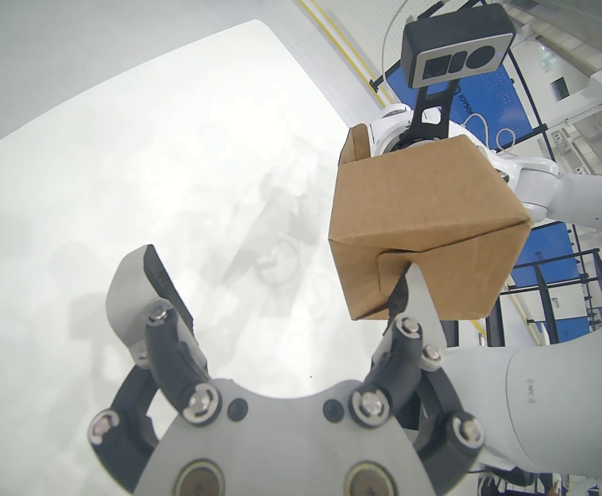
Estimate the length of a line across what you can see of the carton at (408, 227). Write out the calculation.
Physical size ≈ 8.4 cm
Edges: (331, 218), (524, 241)
Size in the image = sqrt((524 - 331)^2 + (241 - 218)^2) = 194 px
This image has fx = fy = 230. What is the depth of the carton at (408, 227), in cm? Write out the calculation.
Distance = focal length * physical size / size in the image = 230 * 8.4 / 194 = 10.0 cm
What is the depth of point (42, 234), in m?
0.177
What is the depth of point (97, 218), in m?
0.206
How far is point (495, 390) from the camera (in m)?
0.376
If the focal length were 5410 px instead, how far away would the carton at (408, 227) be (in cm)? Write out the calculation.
Distance = focal length * physical size / size in the image = 5410 * 8.4 / 194 = 234.2 cm
